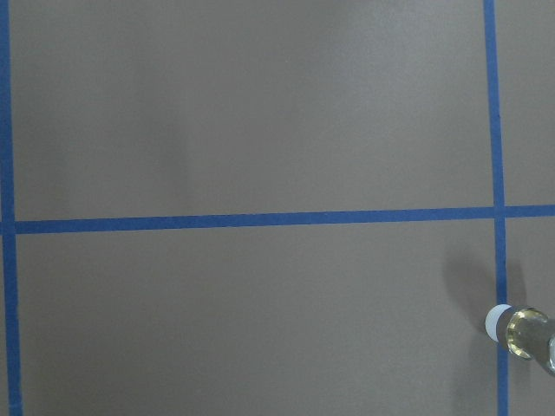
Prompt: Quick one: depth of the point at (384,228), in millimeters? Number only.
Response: 339

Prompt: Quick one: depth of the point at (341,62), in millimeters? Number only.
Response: 335

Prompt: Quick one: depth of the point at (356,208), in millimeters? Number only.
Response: 337

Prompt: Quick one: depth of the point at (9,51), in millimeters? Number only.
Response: 309

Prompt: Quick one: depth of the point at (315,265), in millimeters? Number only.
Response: 334

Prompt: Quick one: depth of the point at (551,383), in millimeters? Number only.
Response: 354

